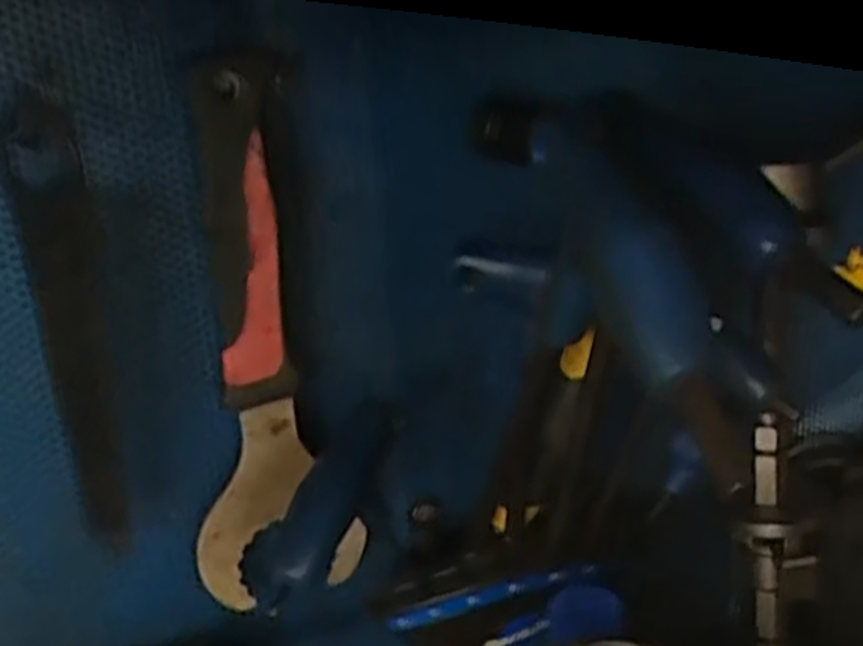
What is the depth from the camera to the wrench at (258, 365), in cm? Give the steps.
Opposite edges: (247, 49), (254, 608)
Physical span across the view ≈ 24.3 cm
Span in the image = sqrt((254 - 247)^2 + (608 - 49)^2) = 559 px
Focal length ≈ 1020 px
Depth = focal length * physical span / span in the image = 1020 * 24.3 / 559 = 44.3 cm
